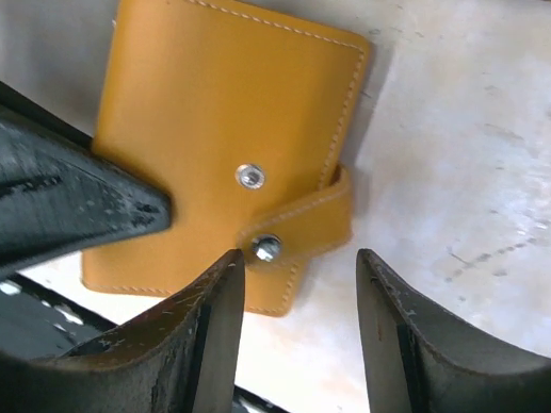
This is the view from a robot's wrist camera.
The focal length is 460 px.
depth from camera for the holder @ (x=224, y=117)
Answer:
about 14.2 cm
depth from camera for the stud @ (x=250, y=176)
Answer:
about 15.0 cm
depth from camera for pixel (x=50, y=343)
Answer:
about 22.1 cm
